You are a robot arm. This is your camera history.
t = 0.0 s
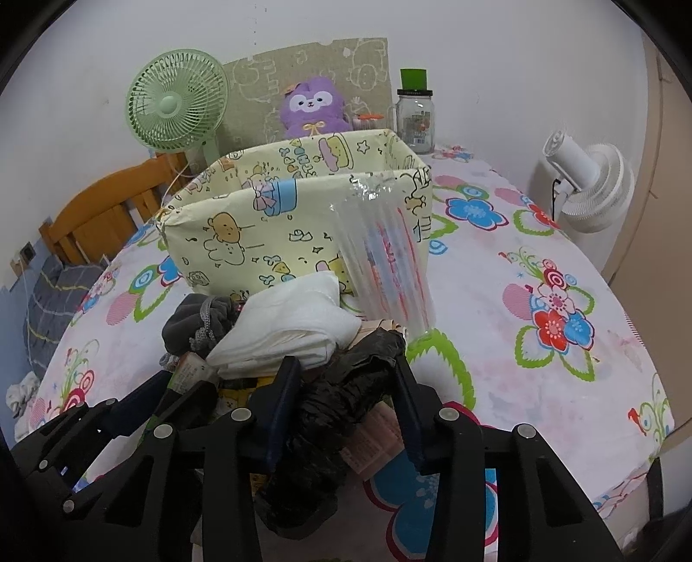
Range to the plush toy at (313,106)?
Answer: 43.8 cm.
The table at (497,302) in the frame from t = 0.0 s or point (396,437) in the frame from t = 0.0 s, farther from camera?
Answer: The table at (497,302) in the frame from t = 0.0 s.
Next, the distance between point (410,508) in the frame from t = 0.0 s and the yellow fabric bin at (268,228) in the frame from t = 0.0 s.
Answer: 18.3 cm.
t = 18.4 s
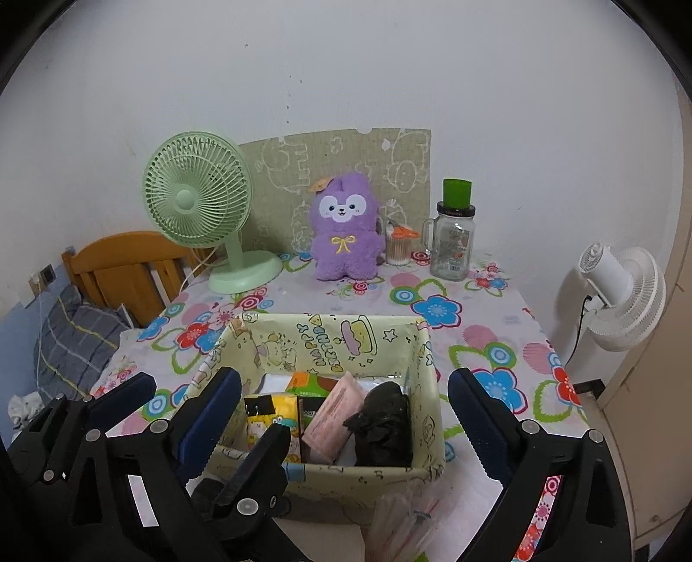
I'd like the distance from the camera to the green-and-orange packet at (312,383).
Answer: 26.5 cm.
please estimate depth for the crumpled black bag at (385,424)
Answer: 20.3 cm.
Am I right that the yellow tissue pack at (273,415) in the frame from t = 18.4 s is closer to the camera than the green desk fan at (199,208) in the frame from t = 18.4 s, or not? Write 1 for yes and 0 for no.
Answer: 1
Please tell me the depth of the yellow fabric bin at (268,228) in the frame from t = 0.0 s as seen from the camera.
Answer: 16.2 cm.
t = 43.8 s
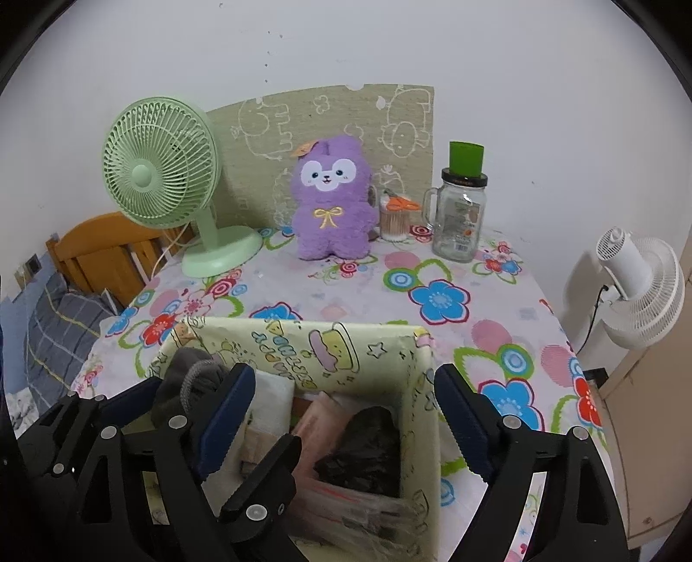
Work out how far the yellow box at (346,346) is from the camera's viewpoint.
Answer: 18.2 cm.
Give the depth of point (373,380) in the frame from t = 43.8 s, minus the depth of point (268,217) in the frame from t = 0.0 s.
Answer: 4.3 cm.
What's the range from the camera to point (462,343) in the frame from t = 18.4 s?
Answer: 34.1 cm.
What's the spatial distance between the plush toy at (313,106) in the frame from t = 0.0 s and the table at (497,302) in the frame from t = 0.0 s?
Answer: 49.9 cm.
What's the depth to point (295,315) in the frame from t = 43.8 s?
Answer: 33.4 cm.
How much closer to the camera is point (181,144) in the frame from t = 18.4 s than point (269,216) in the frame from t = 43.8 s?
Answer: 22.9 cm.
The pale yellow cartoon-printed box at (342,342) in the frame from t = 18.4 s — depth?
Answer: 26.2 cm.
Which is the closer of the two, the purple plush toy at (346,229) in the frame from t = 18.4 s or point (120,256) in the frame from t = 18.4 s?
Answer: The purple plush toy at (346,229) in the frame from t = 18.4 s.
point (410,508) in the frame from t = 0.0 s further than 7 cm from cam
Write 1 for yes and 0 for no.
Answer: 1
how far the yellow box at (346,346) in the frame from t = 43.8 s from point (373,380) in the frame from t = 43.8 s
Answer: 4.2 cm.
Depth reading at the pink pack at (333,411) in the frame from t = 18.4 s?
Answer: 23.0 cm.
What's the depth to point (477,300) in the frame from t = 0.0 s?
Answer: 19.4 cm.
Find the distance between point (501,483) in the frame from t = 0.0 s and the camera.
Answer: 5.5 cm.
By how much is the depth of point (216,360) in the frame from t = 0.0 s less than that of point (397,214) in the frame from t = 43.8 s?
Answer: 30.0 cm.
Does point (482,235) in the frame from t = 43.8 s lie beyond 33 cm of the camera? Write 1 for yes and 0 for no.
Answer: 1
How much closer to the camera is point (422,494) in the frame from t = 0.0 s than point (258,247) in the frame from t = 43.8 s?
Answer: 37.3 cm.
